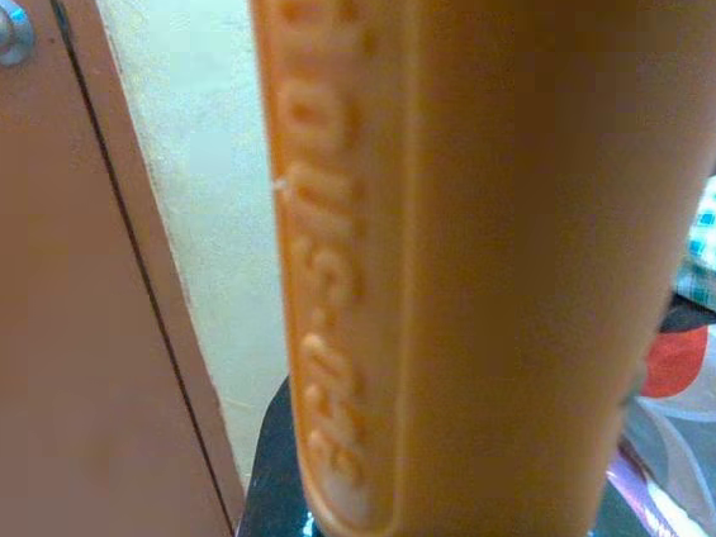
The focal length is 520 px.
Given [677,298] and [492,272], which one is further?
[677,298]

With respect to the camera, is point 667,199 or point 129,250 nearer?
point 667,199

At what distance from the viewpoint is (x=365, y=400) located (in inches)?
2.37

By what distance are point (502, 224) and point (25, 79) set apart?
1.842ft

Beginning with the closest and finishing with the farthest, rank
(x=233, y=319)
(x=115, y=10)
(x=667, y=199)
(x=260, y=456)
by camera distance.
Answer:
(x=667, y=199), (x=260, y=456), (x=115, y=10), (x=233, y=319)

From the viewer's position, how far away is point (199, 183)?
566 millimetres

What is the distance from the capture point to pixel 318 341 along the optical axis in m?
0.06

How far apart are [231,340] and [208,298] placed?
7.0 cm

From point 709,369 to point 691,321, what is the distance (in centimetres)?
4.6

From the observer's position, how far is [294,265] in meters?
0.06

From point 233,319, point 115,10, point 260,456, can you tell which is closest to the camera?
point 260,456

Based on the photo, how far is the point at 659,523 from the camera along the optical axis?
0.53 meters

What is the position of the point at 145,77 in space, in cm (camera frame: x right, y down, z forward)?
(-20.8, -18.6, 50.3)

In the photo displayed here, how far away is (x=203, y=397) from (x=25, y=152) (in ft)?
1.20

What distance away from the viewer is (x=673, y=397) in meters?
0.51

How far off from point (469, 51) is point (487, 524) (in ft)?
0.17

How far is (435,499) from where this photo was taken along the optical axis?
6.1 centimetres

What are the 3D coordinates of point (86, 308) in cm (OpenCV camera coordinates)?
(-31.5, 4.6, 59.5)

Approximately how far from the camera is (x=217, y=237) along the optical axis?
60.1 centimetres

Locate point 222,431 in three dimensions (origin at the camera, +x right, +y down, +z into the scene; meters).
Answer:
(-0.193, 0.232, 0.731)

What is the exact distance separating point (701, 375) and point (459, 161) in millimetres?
545

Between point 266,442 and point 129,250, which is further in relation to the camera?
point 129,250

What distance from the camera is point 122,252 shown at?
576mm
